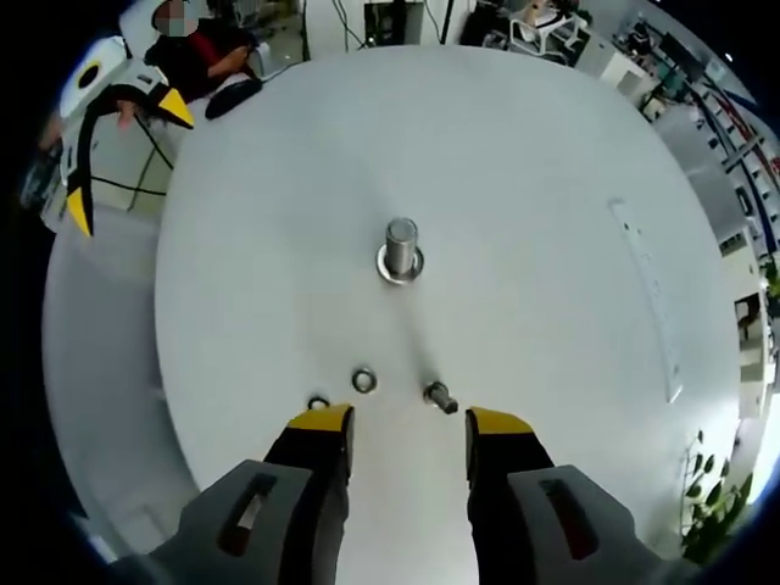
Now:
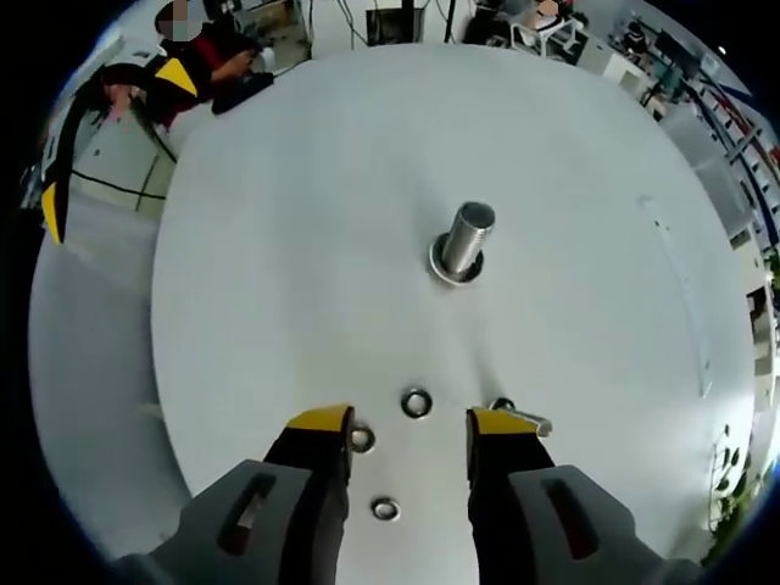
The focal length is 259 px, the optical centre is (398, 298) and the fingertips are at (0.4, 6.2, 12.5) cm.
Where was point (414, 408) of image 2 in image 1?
[361, 385]
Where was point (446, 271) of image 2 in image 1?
[390, 271]
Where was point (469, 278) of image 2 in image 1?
[411, 277]
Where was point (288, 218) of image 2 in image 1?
[268, 224]
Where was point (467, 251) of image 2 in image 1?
[403, 257]
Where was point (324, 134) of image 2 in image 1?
[304, 145]
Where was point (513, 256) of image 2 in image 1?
[460, 257]
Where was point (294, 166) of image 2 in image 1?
[275, 176]
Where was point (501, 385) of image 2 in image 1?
[438, 371]
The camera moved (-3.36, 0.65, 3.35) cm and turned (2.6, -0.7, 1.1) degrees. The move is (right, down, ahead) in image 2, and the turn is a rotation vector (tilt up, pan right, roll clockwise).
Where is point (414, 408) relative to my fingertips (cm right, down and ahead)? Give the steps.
Match in image 1: (361, 385)
Lens distortion: small
Without the rotation = (361, 385) rotated by (-2.6, 0.7, -1.1) degrees = (365, 399)
Shift in x = 365 - 414 = -49 px
Pixels from centre = 365 - 398 = -33 px
Depth = (focal length × move right - pixels from centre × move ahead) / shift = (259 × (-3.36) - (-33) × 3.35) / (-49) = (-870.24 - (-110.55)) / (-49) = -759.69 / (-49) = 15.5 cm
Right of the camera ≈ 1.0 cm
Down from the camera ≈ 7.0 cm
Offset = (right, down, depth) - fingertips = (1.0, 7.0, 15.5) - (0.4, 6.2, 12.5) = (0.6, 0.8, 3.0) cm
Between the fingers? no
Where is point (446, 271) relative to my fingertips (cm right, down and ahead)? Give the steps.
Match in image 1: (390, 271)
Lens distortion: small
Without the rotation = (390, 271) rotated by (-2.6, 0.7, -1.1) degrees = (393, 283)
Shift in x = 393 - 446 = -53 px
Pixels from centre = 393 - 398 = -5 px
Depth = (focal length × move right - pixels from centre × move ahead) / shift = (259 × (-3.36) - (-5) × 3.35) / (-53) = (-870.24 - (-16.75)) / (-53) = -853.49 / (-53) = 16.1 cm
Right of the camera = (x - centre x) × depth / focal length = (446 - 398) × 16.1 / 259 = 3.0 cm
Down from the camera = (y - centre y) × depth / focal length = (271 - 298) × 16.1 / 259 = -1.7 cm
Offset = (right, down, depth) - fingertips = (3.0, -1.7, 16.1) - (0.4, 6.2, 12.5) = (2.6, -7.9, 3.6) cm
Between the fingers? no
